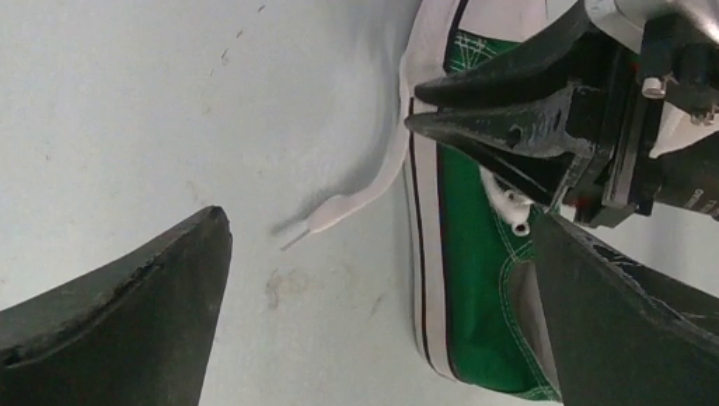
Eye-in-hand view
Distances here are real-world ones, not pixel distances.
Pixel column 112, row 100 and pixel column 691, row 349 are 21 cm apart.
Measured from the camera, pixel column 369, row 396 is 35 cm away.
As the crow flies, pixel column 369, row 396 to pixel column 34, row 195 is 21 cm.
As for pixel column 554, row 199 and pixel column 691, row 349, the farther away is pixel column 554, row 199.
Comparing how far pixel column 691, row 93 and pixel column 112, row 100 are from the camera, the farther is pixel column 112, row 100.
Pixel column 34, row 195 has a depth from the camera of 22 cm.
